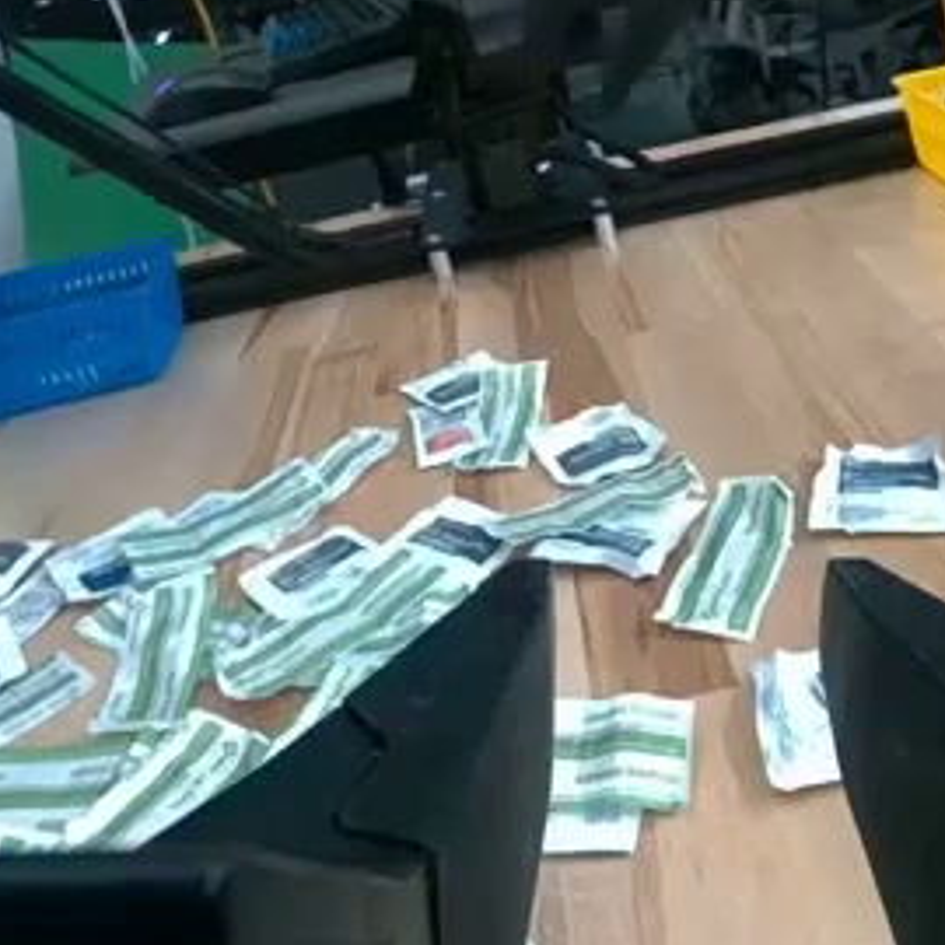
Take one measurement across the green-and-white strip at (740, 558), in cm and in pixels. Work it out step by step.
Real size: about 3.2 cm
Endpoints: (698, 542), (780, 575)
Size in the image = sqrt((780 - 698)^2 + (575 - 542)^2) = 88 px
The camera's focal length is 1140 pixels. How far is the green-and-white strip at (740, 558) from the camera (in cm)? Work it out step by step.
Distance from the camera = focal length * real size / size in the image = 1140 * 3.2 / 88 = 41.5 cm
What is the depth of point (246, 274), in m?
0.74
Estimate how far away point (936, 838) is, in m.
0.08
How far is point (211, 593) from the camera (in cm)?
42.9
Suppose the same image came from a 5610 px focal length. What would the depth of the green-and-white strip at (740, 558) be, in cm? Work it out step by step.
Distance from the camera = focal length * real size / size in the image = 5610 * 3.2 / 88 = 204.0 cm
